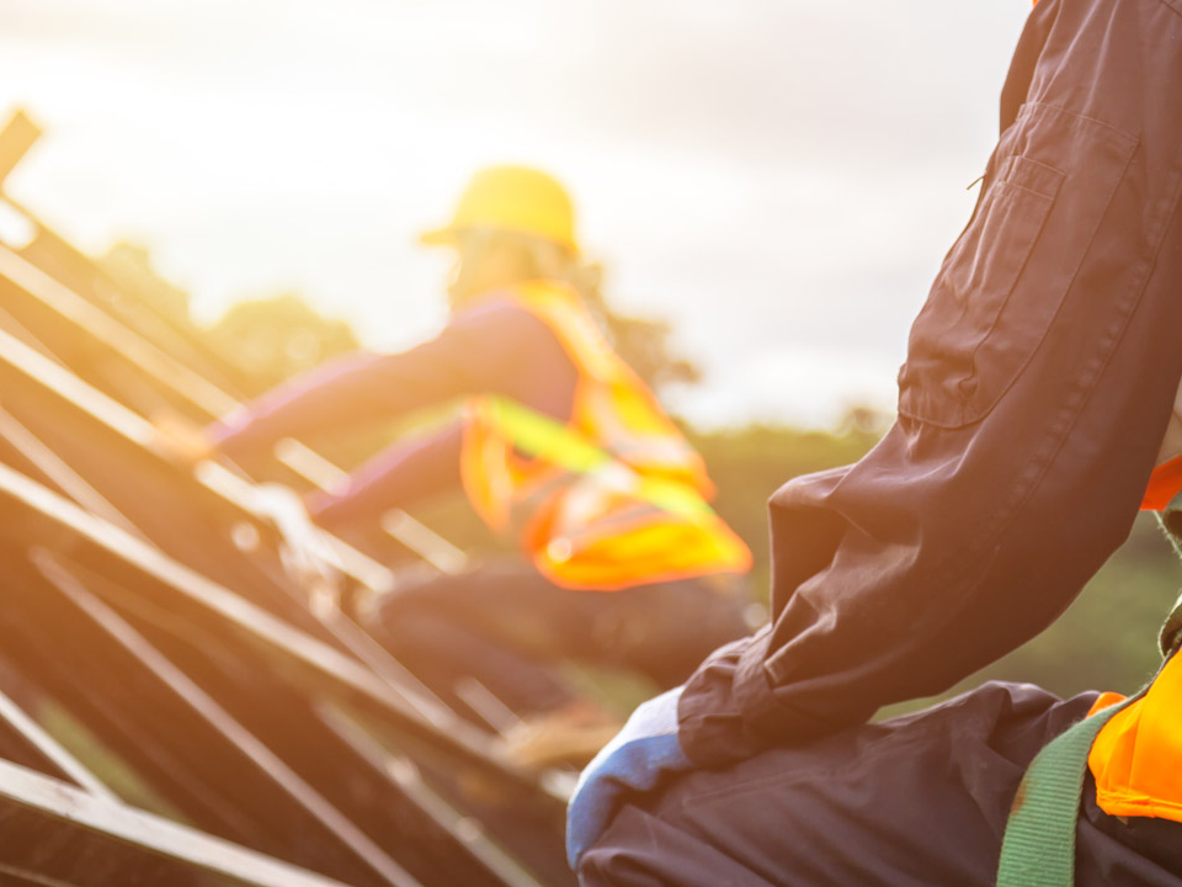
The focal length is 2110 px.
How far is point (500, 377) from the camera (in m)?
3.477
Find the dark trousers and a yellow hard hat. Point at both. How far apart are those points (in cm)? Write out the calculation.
Dark trousers: at (554, 627), depth ≈ 361.3 cm
Yellow hard hat: at (511, 207), depth ≈ 377.0 cm
Difference in the image plane ≈ 74.5 cm
Depth difference = 377.0 − 361.3 = 15.7 cm
Straight-line distance = √(difference in the image plane² + depth difference²) = √(74.5² + 15.7²) = 76.1 cm
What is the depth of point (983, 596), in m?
1.282
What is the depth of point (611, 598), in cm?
352.5
